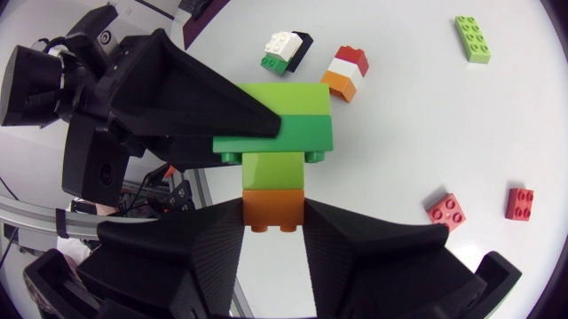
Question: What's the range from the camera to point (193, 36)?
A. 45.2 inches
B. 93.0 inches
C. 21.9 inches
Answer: C. 21.9 inches

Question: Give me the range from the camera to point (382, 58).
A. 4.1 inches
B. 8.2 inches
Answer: B. 8.2 inches

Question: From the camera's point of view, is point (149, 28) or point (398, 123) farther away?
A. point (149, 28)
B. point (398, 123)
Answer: A. point (149, 28)

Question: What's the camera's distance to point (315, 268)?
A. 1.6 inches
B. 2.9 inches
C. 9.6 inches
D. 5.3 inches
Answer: B. 2.9 inches

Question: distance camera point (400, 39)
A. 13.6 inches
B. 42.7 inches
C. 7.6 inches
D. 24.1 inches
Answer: C. 7.6 inches

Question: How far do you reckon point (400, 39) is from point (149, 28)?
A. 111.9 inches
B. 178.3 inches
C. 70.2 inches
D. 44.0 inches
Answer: A. 111.9 inches

